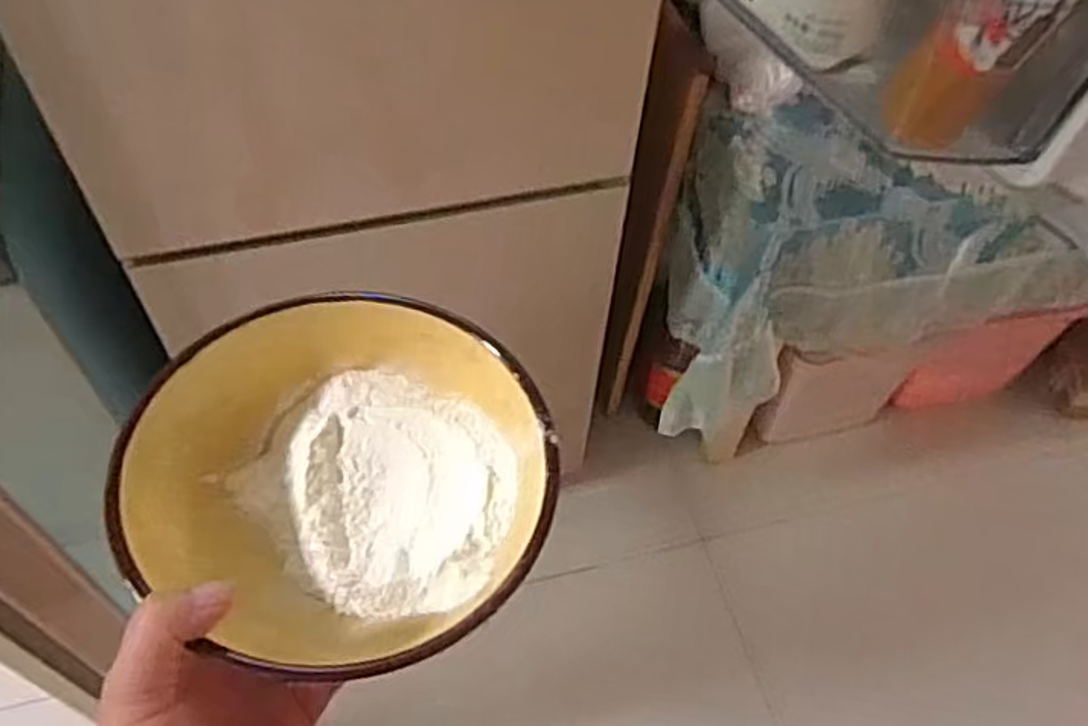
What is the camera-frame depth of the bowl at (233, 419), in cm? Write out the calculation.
Edge pixels: (104, 487), (560, 487)
True span across the line of sight ≈ 20.0 cm
Span in the image = 560 - 104 = 456 px
Focal length ≈ 890 px
Depth = focal length * true span / span in the image = 890 * 20.0 / 456 = 39.0 cm
